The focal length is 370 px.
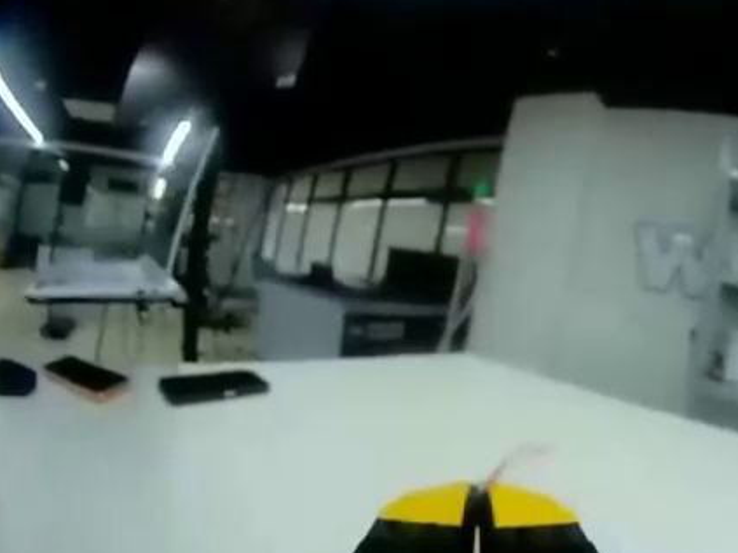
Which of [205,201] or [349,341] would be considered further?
[349,341]

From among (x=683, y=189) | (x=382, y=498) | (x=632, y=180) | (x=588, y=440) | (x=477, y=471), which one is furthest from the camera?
(x=632, y=180)

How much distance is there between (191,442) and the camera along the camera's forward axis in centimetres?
35.1

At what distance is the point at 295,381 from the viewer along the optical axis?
623 millimetres

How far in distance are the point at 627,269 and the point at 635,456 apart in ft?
7.257

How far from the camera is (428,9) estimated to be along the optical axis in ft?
7.684

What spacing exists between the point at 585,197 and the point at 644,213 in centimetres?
47.7

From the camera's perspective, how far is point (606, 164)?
7.574 ft

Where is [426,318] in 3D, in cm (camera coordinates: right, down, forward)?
(41.2, 30.0, 262.3)

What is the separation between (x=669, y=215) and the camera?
6.354 feet

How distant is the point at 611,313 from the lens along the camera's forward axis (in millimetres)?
2137

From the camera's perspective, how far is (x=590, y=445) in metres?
0.455

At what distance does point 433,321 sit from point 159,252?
2.327 m

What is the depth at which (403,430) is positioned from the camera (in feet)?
1.588

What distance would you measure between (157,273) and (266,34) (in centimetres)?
39.0

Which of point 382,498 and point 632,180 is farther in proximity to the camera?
point 632,180

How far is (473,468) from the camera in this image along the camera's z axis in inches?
15.02

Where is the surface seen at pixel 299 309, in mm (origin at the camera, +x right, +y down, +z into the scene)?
(-468, 209, 2428)

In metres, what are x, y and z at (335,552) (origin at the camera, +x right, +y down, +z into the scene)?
(-0.040, 0.206, 0.227)

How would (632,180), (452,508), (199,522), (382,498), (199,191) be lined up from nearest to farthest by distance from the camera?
1. (452,508)
2. (199,522)
3. (382,498)
4. (199,191)
5. (632,180)

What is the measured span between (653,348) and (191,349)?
2.495 m

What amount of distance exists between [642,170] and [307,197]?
4160mm

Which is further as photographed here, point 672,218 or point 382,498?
point 672,218
